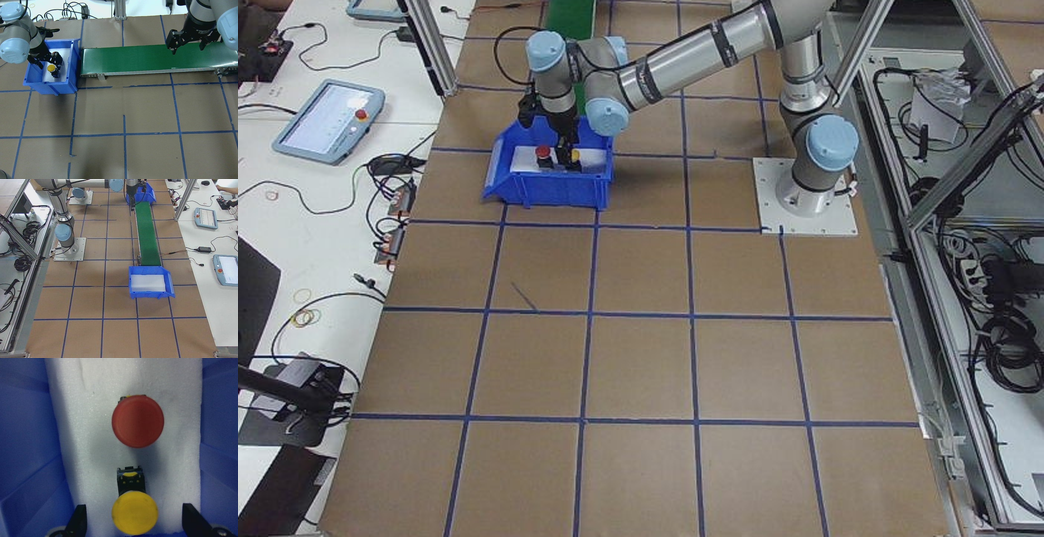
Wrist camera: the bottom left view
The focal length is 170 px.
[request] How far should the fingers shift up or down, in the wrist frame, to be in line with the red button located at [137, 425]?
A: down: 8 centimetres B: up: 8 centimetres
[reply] B
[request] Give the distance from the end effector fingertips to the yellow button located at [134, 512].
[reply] 2 centimetres
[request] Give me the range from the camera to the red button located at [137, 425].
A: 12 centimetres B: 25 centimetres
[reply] A
